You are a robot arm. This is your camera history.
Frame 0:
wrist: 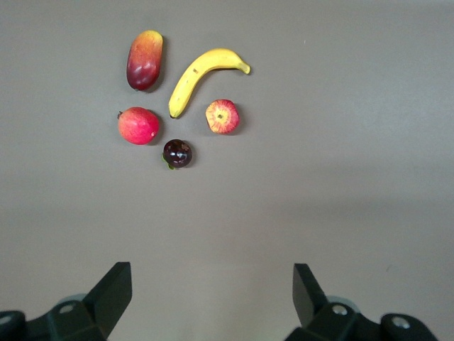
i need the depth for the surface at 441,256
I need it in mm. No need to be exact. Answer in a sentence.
The camera sees the surface at 441,256 at a depth of 599 mm.
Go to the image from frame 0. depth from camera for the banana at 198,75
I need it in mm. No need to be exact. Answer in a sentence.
The banana at 198,75 lies at roughly 555 mm from the camera.
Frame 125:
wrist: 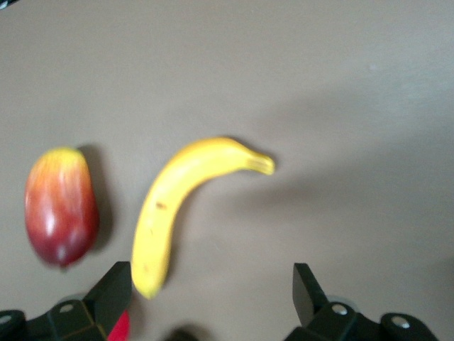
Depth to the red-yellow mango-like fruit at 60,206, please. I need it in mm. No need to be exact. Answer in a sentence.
The range from the camera to the red-yellow mango-like fruit at 60,206 is 254 mm.
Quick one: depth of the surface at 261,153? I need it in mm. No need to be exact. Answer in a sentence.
Along the camera's viewing axis, the surface at 261,153 is 256 mm out.
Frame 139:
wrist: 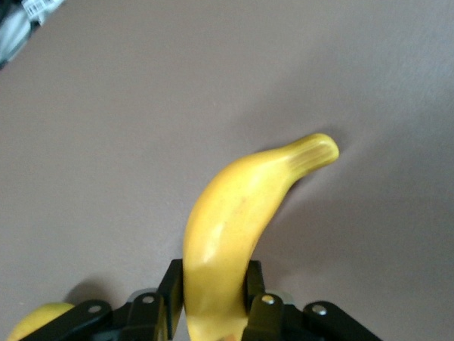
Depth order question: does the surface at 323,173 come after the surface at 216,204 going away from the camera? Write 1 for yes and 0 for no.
1
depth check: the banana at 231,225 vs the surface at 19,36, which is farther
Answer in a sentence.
In this photo, of the banana at 231,225 and the surface at 19,36, the more distant one is the surface at 19,36.
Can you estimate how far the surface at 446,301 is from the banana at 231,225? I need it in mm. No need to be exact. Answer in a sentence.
Between the banana at 231,225 and the surface at 446,301, the distance is 120 mm.
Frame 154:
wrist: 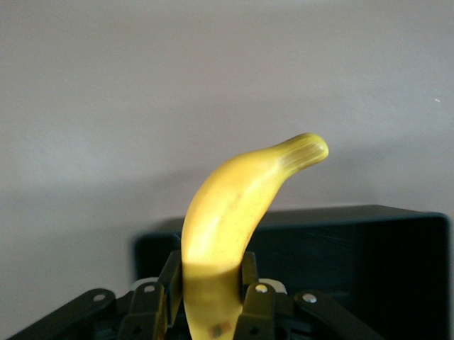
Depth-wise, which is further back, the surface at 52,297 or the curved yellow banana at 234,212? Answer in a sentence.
Of the surface at 52,297 and the curved yellow banana at 234,212, the camera is farther from the surface at 52,297.
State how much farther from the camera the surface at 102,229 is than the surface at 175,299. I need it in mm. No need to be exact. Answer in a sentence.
From the viewpoint, the surface at 102,229 is farther than the surface at 175,299 by approximately 230 mm.
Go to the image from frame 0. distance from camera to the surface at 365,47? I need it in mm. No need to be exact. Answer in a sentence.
From the lens, the surface at 365,47 is about 558 mm away.
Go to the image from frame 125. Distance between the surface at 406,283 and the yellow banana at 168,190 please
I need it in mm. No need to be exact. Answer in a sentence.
The 3D distance between the surface at 406,283 and the yellow banana at 168,190 comes to 248 mm.
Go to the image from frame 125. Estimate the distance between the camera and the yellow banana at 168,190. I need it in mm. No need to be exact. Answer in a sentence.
The camera sees the yellow banana at 168,190 at a depth of 252 mm.
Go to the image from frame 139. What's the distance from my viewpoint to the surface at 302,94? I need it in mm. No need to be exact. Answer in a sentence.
Along the camera's viewing axis, the surface at 302,94 is 169 mm out.
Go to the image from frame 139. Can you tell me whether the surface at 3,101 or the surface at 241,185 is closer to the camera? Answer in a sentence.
Between the surface at 3,101 and the surface at 241,185, the one closer to the camera is the surface at 241,185.
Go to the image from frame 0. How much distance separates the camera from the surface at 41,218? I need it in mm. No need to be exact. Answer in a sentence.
Relative to the camera, the surface at 41,218 sits at a depth of 654 mm.
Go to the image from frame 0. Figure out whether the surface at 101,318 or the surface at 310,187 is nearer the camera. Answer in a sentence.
Weighing the surface at 310,187 against the surface at 101,318 for camera distance, the nearer is the surface at 101,318.
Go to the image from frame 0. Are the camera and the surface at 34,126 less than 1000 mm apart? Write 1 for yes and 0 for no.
1
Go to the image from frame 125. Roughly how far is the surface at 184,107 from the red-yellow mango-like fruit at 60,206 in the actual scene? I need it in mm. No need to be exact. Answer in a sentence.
In the real scene, the surface at 184,107 and the red-yellow mango-like fruit at 60,206 are separated by 151 mm, point to point.
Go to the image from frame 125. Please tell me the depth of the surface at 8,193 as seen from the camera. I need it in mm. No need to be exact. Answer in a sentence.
The range from the camera to the surface at 8,193 is 316 mm.
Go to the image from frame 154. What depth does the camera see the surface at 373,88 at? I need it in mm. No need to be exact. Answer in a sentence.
The surface at 373,88 appears at a camera distance of 362 mm.
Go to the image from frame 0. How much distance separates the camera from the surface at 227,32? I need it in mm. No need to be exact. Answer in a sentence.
The surface at 227,32 appears at a camera distance of 574 mm.
